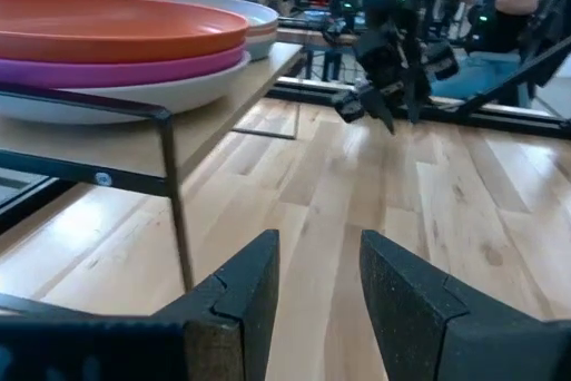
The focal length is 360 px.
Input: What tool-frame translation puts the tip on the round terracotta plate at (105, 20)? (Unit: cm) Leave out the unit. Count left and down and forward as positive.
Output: (+17.0, -8.2, +23.5)
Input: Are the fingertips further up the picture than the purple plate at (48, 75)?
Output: No.
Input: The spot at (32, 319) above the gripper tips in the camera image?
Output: No.
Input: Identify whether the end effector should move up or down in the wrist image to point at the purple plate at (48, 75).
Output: up
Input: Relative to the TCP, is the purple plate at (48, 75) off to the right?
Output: No.
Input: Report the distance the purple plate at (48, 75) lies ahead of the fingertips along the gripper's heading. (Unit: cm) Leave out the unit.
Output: 7.7
